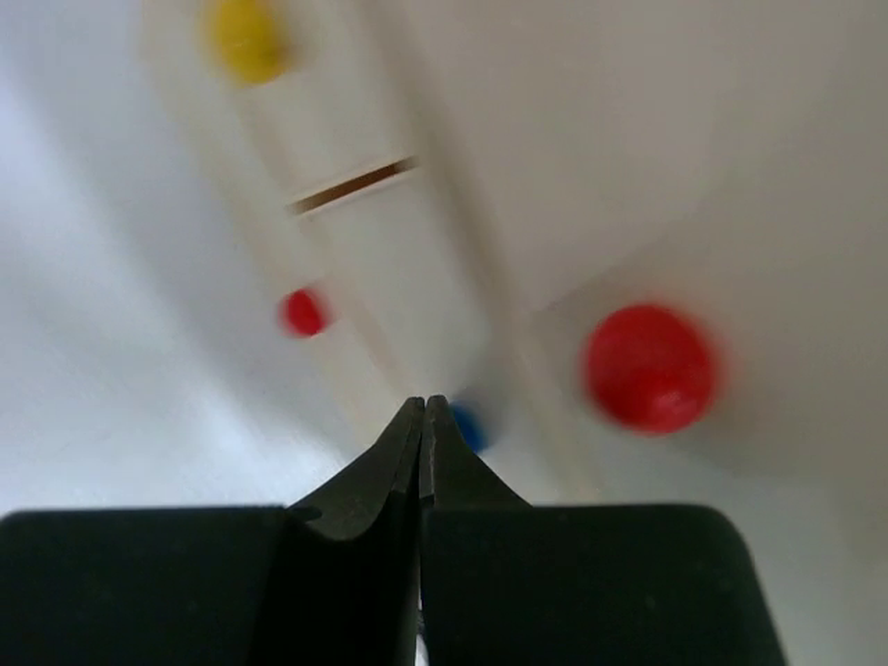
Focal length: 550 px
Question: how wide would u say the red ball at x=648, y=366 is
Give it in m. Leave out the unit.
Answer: 0.019

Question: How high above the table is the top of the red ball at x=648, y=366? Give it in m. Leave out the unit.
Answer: 0.205

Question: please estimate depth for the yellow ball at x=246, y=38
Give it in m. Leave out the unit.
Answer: 0.117

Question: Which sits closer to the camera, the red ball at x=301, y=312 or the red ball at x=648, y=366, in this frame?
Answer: red ball at x=648, y=366

